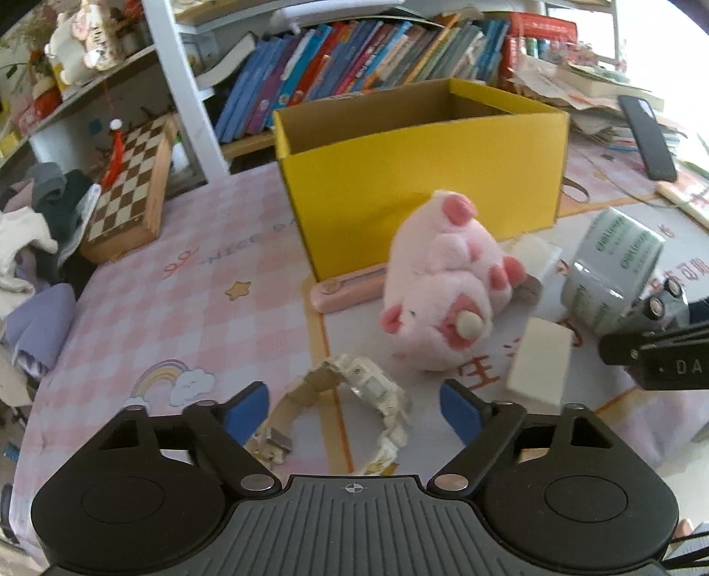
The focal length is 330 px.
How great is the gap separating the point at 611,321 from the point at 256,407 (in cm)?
19.3

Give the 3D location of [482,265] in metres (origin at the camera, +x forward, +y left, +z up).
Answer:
(0.180, -0.072, 0.023)

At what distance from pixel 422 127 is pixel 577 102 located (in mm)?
420

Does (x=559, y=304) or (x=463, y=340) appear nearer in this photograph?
(x=463, y=340)

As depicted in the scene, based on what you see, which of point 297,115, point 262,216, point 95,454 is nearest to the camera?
point 95,454

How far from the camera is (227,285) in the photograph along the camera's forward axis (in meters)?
0.30

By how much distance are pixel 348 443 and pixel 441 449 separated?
0.05m

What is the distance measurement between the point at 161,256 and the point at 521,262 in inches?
16.05

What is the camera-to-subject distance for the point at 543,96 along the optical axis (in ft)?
1.31

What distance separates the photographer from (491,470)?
6.3 cm

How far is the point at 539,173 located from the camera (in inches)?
8.65

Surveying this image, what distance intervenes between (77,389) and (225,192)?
36.1 cm

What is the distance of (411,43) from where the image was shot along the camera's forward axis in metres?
0.48

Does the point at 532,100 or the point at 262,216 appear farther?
the point at 262,216

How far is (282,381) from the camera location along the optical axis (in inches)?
8.48

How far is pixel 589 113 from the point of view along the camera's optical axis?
390 mm

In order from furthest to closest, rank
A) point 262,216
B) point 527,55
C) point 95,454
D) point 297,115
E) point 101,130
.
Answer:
point 101,130
point 527,55
point 262,216
point 297,115
point 95,454

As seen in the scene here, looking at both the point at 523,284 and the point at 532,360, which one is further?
the point at 523,284

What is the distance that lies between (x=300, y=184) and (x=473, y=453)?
0.598 ft

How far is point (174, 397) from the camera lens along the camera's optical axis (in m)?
0.22

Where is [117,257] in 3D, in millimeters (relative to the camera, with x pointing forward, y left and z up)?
(405, 363, 74)

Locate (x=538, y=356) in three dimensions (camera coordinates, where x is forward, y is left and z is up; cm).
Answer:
(14.9, -9.3, -2.6)

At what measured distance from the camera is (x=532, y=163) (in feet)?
0.70
